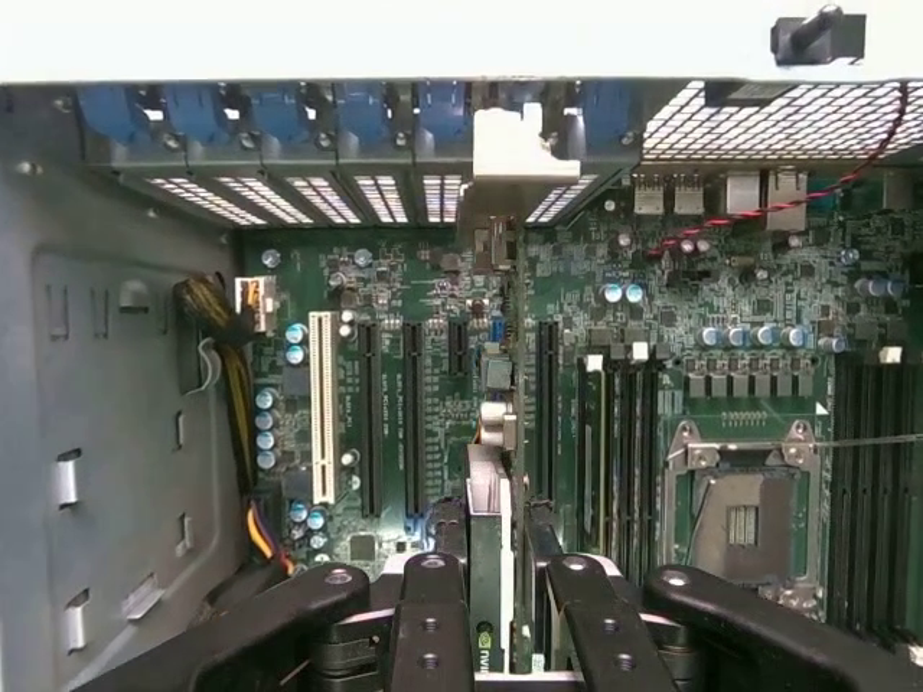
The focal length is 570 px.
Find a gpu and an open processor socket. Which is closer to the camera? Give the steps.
Gpu: at (491, 525), depth ≈ 13.8 cm
Open processor socket: at (740, 519), depth ≈ 27.3 cm
Depths: 13.8 < 27.3
Answer: gpu
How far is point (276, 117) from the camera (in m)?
0.140
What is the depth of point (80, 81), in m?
0.112
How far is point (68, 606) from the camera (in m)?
0.145
